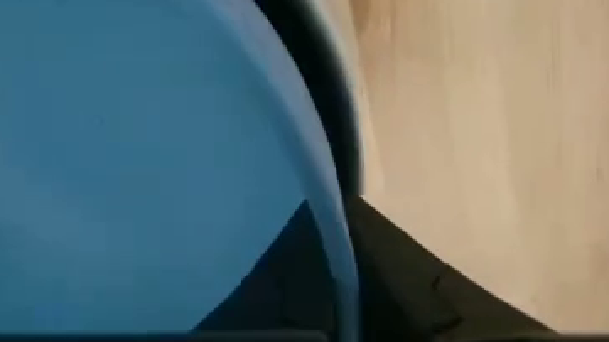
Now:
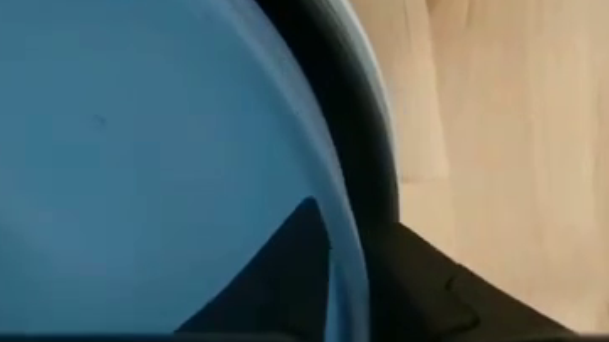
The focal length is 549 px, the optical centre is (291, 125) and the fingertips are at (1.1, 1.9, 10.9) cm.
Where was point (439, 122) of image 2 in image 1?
[373, 135]
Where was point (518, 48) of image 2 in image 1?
[436, 68]
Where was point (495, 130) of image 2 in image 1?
[422, 141]
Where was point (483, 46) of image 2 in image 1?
[406, 67]
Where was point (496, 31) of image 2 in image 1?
[417, 53]
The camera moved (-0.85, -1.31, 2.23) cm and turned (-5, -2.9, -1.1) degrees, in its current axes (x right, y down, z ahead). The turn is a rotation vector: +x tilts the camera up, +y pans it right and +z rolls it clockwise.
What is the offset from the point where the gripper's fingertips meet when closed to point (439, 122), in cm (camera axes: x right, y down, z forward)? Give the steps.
Same point in image 1: (373, 135)
Lens distortion: small
Without the rotation = (373, 135) rotated by (5, 2.9, 1.1) degrees = (402, 89)
Disparity in x = 402 - 439 = -37 px
Pixels from centre = 402 - 291 = 111 px
Depth = (focal length * move right - pixels from centre * move ahead) / disparity = (549 * (-0.85) - 111 * 2.23) / (-37) = (-466.65 - 247.53) / (-37) = -714.18 / (-37) = 19.3 cm
Right of the camera = (x - centre x) * depth / focal length = (439 - 291) * 19.3 / 549 = 5.2 cm
Down from the camera = (y - centre y) * depth / focal length = (122 - 125) * 19.3 / 549 = -0.1 cm
From the fingertips = (right, down, depth) - fingertips = (5.2, -0.1, 19.3) - (1.1, 1.9, 10.9) = (4.1, -2.0, 8.4) cm
Between the fingers? no
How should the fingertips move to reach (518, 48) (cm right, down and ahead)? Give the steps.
Same point in image 1: (436, 68)
Lens distortion: small
Without the rotation = (436, 68) rotated by (5, 2.9, 1.1) degrees = (470, 21)
Disparity in x = 470 - 518 = -48 px
Pixels from centre = 470 - 291 = 179 px
Depth = (focal length * move right - pixels from centre * move ahead) / disparity = (549 * (-0.85) - 179 * 2.23) / (-48) = (-466.65 - 399.17) / (-48) = -865.82 / (-48) = 18.0 cm
Right of the camera = (x - centre x) * depth / focal length = (518 - 291) * 18.0 / 549 = 7.4 cm
Down from the camera = (y - centre y) * depth / focal length = (48 - 125) * 18.0 / 549 = -2.5 cm
From the fingertips = (right, down, depth) - fingertips = (7.4, -2.5, 18.0) - (1.1, 1.9, 10.9) = (6.3, -4.4, 7.1) cm
Between the fingers? no
